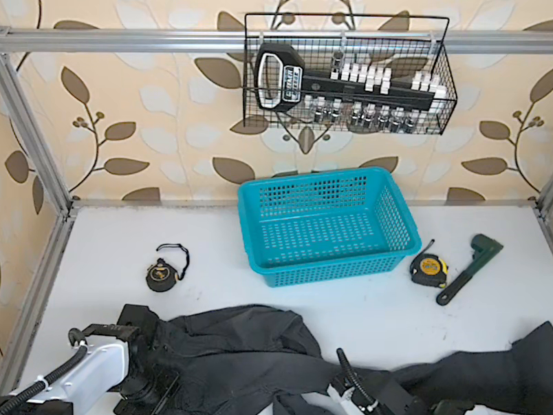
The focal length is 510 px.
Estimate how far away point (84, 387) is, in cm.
55.5
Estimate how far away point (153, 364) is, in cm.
84.5
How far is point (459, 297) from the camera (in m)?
1.063
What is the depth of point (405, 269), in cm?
110.6
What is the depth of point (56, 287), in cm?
109.3
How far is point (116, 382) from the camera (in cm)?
64.1
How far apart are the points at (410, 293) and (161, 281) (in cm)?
52.8
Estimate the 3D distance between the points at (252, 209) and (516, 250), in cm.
60.7
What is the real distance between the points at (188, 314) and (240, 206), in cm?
25.3
